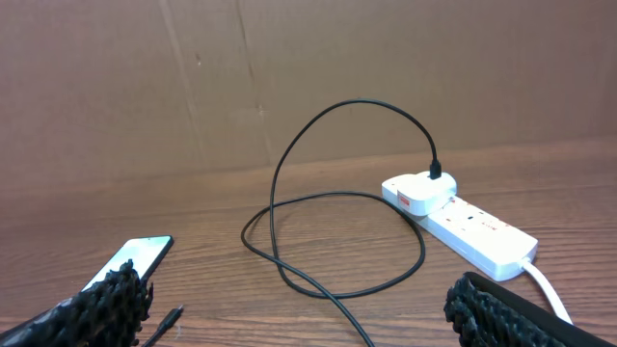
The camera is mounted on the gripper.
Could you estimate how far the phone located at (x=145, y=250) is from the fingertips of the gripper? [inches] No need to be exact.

Distance is 16 inches.

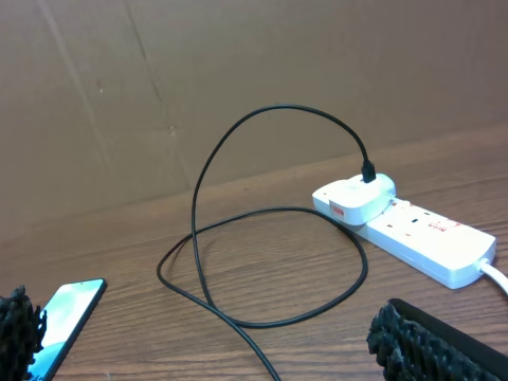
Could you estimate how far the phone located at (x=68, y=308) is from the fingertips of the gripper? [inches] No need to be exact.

Distance is 15 inches.

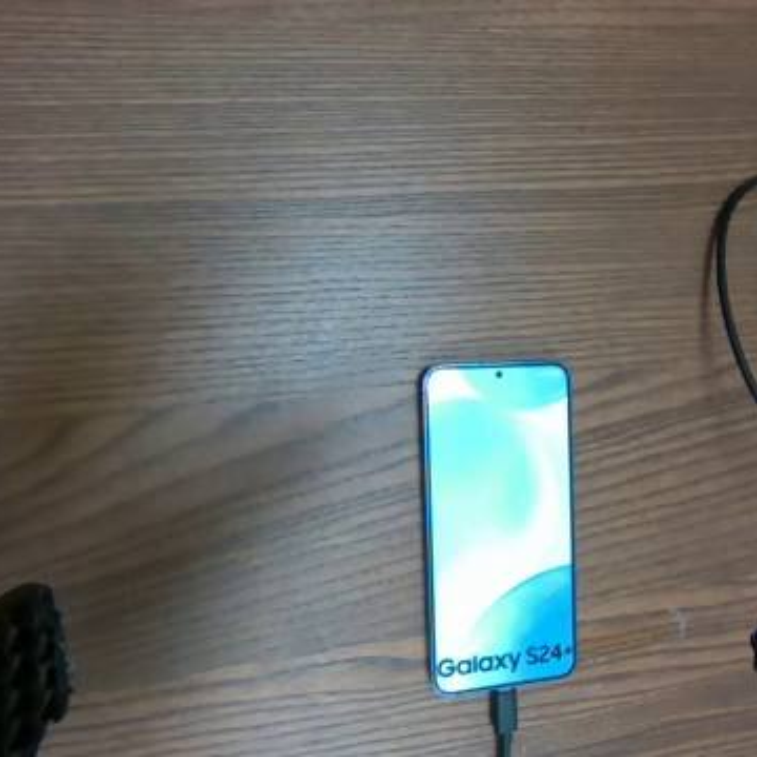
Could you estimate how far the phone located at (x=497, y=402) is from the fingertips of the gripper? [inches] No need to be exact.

Distance is 9 inches.

